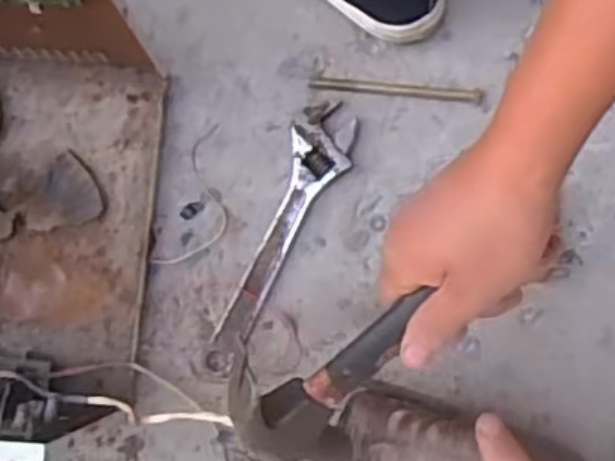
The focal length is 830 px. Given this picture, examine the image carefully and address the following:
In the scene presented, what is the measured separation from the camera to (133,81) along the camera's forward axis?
703mm

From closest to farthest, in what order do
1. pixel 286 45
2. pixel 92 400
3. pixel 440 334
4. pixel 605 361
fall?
pixel 440 334 < pixel 92 400 < pixel 605 361 < pixel 286 45

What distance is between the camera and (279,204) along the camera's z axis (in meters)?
0.694

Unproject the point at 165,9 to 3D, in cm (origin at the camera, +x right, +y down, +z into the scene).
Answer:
(-12.1, -18.8, 71.9)

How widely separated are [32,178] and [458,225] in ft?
1.413

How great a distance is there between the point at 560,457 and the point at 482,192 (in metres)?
0.271

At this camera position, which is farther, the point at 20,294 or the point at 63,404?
the point at 20,294

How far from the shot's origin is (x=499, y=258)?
37.8 centimetres

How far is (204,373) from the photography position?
665 mm

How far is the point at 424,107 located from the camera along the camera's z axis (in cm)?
68.9

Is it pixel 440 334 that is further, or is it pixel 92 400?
pixel 92 400

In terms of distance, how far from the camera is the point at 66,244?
2.247ft

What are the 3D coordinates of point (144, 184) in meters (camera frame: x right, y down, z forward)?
(-0.134, -0.037, 0.693)

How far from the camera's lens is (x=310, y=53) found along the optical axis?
2.321ft

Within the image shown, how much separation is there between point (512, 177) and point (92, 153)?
42.5 centimetres

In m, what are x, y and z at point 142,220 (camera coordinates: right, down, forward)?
(-0.135, -0.008, 0.691)

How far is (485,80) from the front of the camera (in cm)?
68.9

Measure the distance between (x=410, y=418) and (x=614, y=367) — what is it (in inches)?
8.74

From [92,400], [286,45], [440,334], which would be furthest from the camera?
[286,45]

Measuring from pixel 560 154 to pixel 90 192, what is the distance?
1.417 feet

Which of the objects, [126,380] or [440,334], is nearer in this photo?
[440,334]

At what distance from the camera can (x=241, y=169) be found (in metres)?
0.696

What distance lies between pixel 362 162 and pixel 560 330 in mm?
209
